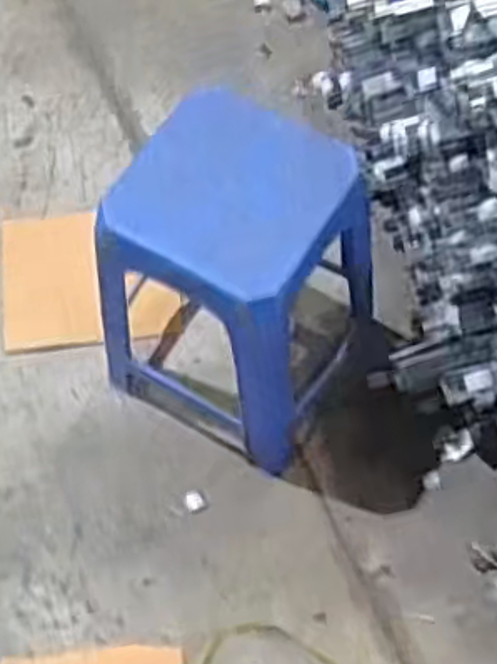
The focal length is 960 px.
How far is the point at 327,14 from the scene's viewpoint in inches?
74.64

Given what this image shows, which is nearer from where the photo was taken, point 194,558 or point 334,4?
point 194,558

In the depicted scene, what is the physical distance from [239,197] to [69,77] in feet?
2.86

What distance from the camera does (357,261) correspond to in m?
1.36

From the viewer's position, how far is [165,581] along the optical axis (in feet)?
4.47

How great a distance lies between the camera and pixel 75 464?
1.45m

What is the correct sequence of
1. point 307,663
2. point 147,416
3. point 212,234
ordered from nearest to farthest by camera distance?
point 212,234, point 307,663, point 147,416

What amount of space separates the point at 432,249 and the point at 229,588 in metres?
0.58

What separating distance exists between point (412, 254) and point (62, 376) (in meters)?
0.60

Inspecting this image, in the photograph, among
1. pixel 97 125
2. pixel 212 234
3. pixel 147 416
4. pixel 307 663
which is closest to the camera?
pixel 212 234

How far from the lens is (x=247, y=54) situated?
1900mm

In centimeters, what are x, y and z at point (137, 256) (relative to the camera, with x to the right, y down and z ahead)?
(-14.0, -9.4, 120.1)

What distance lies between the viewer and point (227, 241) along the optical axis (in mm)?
1137

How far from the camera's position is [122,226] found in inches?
45.64

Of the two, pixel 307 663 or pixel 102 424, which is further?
pixel 102 424

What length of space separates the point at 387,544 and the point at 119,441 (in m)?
0.43

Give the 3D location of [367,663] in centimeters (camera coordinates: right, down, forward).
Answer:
(16.3, 45.4, 129.3)

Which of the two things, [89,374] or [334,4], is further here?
[334,4]

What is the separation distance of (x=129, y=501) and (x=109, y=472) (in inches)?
2.19

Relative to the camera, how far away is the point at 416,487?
1438 millimetres

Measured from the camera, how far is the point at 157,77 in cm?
189.8

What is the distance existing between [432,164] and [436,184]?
3.2 centimetres

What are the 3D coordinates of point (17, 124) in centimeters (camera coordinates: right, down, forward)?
(-44.1, -39.3, 183.0)
